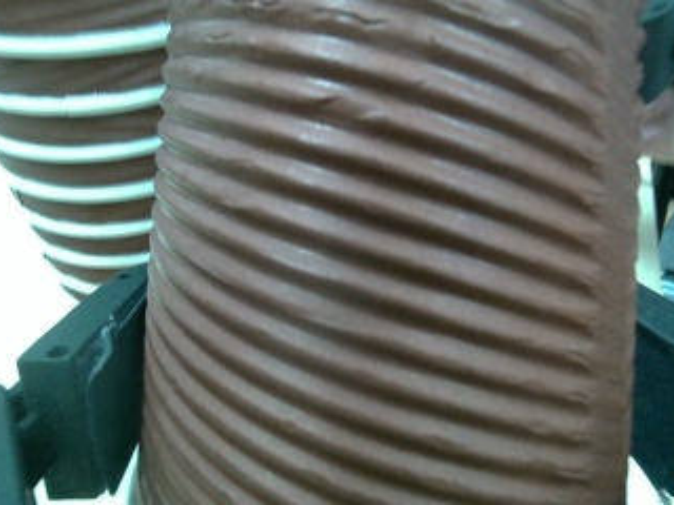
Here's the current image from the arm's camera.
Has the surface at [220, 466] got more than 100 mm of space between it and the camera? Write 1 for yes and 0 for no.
0
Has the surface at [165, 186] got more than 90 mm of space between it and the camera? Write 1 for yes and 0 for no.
0
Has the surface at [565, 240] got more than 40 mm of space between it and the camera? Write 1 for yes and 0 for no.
1
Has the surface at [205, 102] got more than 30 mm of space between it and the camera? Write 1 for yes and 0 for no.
1
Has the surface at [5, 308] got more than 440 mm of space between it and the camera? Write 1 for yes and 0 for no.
0
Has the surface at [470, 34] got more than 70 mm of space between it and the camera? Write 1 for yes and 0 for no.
0
